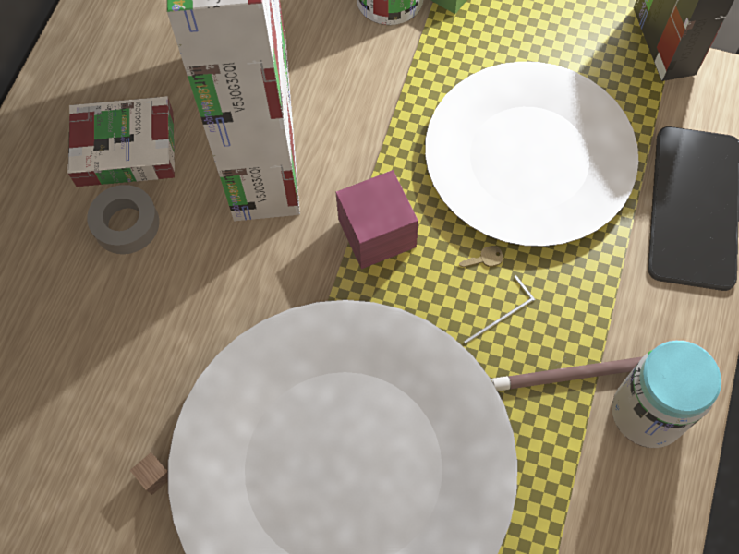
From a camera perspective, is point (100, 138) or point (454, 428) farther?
point (100, 138)

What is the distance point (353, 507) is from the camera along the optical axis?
2.443 feet

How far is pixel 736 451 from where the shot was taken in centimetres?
149.6

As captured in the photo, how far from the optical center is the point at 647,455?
30.09 inches

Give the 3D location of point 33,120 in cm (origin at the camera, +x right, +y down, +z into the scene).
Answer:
(-31.4, -14.6, 89.6)

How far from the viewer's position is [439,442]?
764mm

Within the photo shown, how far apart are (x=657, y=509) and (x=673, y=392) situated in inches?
4.71

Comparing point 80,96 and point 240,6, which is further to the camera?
point 80,96

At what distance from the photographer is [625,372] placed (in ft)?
2.598

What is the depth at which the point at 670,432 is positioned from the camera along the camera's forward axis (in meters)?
0.715

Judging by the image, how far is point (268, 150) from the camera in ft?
2.452

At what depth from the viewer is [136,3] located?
0.949 metres

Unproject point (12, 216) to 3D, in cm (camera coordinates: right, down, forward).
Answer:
(-31.9, -5.4, 85.7)

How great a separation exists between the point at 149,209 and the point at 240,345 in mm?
154

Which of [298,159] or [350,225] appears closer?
[350,225]

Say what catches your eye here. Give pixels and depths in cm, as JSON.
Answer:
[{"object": "key", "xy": [486, 258], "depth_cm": 82.8}, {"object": "jar", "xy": [666, 393], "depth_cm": 68.1}]

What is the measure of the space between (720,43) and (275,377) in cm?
83.4

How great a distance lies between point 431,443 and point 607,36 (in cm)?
43.5
